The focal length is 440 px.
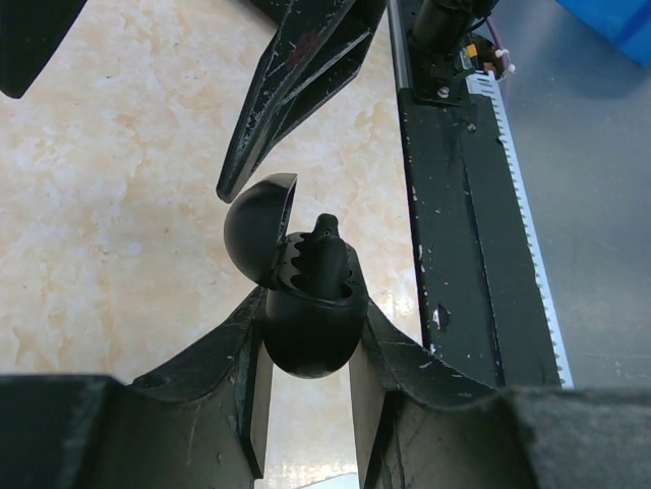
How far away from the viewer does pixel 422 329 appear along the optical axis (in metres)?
0.385

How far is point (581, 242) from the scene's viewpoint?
45.9 centimetres

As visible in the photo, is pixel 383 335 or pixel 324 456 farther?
pixel 324 456

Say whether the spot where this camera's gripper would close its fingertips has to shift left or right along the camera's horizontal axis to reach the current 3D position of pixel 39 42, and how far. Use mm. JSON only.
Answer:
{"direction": "left", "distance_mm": 98}

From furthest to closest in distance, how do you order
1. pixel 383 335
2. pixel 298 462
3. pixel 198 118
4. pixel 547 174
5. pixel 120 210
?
pixel 547 174 → pixel 198 118 → pixel 120 210 → pixel 298 462 → pixel 383 335

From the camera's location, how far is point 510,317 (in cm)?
39.9

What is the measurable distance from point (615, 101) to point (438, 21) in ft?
0.901

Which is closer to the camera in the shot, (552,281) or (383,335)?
(383,335)

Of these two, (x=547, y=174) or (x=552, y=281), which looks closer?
(x=552, y=281)

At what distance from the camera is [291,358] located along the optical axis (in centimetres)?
9.9

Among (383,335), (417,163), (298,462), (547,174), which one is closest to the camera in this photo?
(383,335)

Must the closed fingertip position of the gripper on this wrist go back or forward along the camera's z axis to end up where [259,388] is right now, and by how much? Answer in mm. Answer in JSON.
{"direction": "back", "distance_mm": 50}

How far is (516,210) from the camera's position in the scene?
45.9cm

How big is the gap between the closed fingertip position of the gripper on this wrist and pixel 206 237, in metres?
0.244

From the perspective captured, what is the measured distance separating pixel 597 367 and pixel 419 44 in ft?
1.291

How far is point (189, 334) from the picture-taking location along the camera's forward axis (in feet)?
1.093

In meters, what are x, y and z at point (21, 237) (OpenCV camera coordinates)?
(-0.240, -0.005, 0.335)

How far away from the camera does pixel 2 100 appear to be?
38.6 centimetres

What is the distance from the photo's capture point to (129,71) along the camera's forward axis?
17.06 inches

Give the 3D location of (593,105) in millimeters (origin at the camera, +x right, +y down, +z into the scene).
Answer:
(342, -177, 569)

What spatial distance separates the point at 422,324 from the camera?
0.386 m

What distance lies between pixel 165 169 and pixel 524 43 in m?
0.507

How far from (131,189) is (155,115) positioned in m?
0.087

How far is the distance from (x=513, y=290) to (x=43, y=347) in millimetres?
392

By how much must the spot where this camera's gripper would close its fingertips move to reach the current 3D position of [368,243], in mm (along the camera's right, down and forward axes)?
(45, -20, 258)

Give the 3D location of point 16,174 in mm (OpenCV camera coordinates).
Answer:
(-260, -59, 358)

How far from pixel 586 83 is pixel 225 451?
2.237ft
